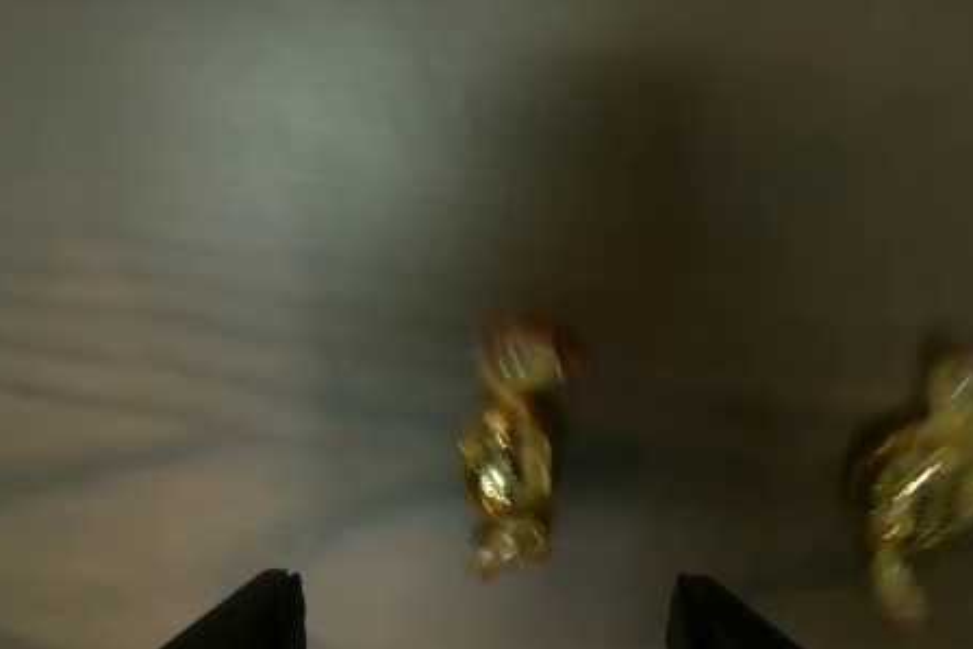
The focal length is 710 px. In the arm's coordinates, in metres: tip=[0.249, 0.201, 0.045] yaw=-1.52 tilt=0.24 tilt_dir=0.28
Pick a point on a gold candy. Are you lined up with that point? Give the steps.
Gold candy: pixel (511, 450)
Going straight down, the gripper lands at: (513, 446)
Gap right in the image ≈ 0.000 m
Gap up in the image ≈ -0.001 m
Image right, in the arm's axes = (cos(yaw), sin(yaw)) = (cos(-1.52), sin(-1.52)) = (0.051, -0.999)
Image up, in the arm's axes = (-sin(yaw), cos(yaw)) = (0.999, 0.051)
Move = gap right × image right + gap up × image up = 0.000 × (0.051, -0.999) + (-0.001) × (0.999, 0.051) = (-0.001, 0.000) m
New position = tip + move = (0.249, 0.201) + (-0.001, 0.000) = (0.248, 0.201) m
Length of the move = √((-0.001)² + 0.000²) = 0.001 m
Lined up (within 0.02 m)? 0.001 < 0.02, so yes
